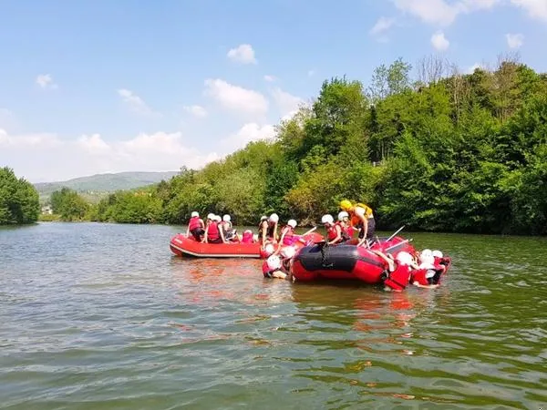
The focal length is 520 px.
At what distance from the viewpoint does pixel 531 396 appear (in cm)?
500

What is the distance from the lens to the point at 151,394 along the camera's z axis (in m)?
5.17

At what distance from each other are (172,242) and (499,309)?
41.8 feet

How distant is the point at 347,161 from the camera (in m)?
53.8

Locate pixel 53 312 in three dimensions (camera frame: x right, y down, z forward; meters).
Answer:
(-3.95, 1.92, 9.25)

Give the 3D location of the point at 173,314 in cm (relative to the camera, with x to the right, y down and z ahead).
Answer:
(-171, 189, 886)

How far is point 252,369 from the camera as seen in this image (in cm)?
594

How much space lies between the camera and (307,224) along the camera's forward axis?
51.9m

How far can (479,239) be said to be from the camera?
2742 cm

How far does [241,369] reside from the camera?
5.95 meters

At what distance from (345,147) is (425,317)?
48201 mm

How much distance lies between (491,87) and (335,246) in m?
46.7

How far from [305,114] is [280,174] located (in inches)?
549

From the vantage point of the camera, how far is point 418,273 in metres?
11.5

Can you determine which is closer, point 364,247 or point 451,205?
point 364,247

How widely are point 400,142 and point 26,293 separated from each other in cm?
3705

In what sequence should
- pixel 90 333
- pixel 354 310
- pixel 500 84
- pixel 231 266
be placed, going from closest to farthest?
pixel 90 333 → pixel 354 310 → pixel 231 266 → pixel 500 84

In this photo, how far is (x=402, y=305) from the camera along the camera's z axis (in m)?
9.46

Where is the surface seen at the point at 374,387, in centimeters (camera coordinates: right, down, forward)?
(104, 188, 531)

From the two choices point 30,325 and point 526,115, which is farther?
point 526,115

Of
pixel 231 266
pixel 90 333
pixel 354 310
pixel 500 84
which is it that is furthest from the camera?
pixel 500 84

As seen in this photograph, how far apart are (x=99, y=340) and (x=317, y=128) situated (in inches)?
2273

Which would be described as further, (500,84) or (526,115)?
(500,84)
